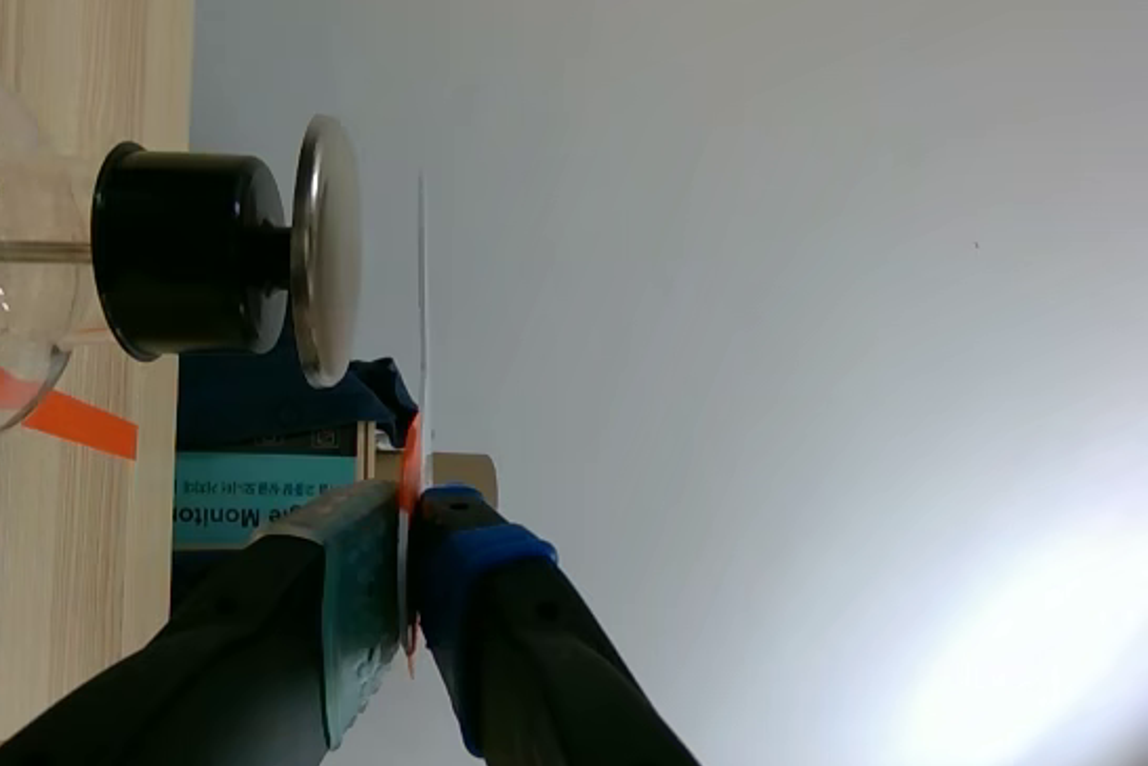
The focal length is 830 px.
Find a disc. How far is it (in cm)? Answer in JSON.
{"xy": [324, 249], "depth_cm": 14.0}
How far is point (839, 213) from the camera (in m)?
0.95
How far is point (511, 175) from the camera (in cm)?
92.7
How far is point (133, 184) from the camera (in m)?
0.14
